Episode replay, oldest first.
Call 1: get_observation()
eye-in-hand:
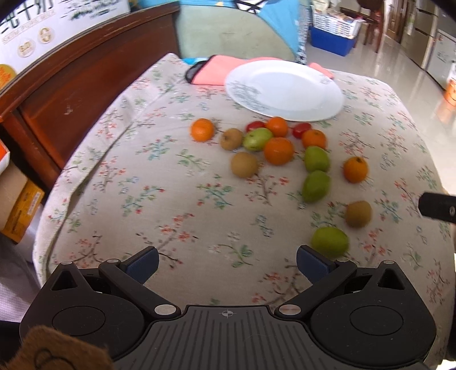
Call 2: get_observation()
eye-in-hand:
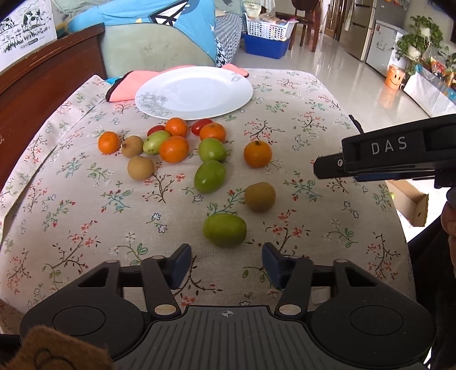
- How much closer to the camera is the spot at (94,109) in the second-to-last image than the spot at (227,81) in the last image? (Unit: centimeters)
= 7.7
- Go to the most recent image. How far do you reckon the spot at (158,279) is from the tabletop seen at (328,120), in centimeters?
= 35.1
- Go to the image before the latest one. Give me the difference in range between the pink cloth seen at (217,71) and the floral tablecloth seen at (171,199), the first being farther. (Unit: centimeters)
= 12.8
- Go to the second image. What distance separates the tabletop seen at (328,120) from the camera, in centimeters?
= 31.7
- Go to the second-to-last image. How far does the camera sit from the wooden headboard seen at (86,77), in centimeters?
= 24.1
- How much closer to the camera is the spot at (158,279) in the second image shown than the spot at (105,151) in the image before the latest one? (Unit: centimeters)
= 20.3
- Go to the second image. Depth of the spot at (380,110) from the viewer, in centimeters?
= 115.4
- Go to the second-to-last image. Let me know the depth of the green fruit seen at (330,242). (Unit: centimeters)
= 16.3
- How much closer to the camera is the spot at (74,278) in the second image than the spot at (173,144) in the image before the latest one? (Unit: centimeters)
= 12.0
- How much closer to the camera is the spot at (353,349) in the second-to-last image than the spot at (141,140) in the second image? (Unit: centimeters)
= 20.4
